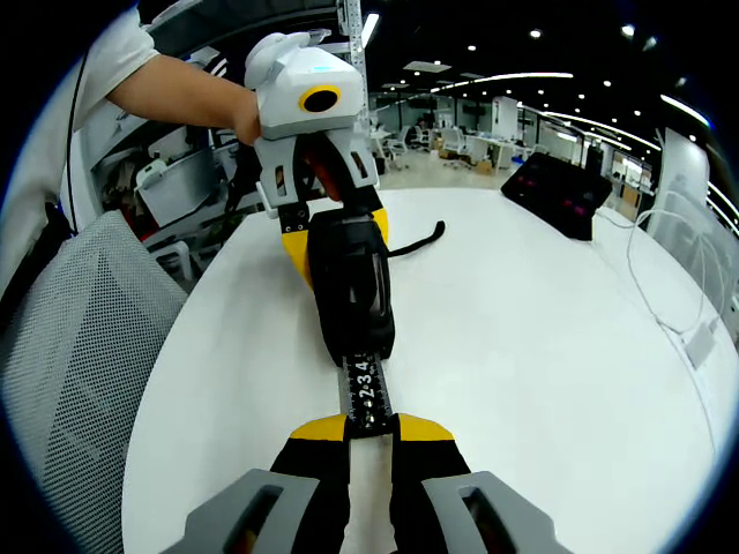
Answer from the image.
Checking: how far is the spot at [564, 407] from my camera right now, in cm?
Roughly 11.4 cm
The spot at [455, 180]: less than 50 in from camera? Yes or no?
No
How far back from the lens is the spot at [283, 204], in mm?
Roughly 167 mm
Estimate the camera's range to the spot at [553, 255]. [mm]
Roughly 255 mm
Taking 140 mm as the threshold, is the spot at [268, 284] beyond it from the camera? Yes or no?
Yes
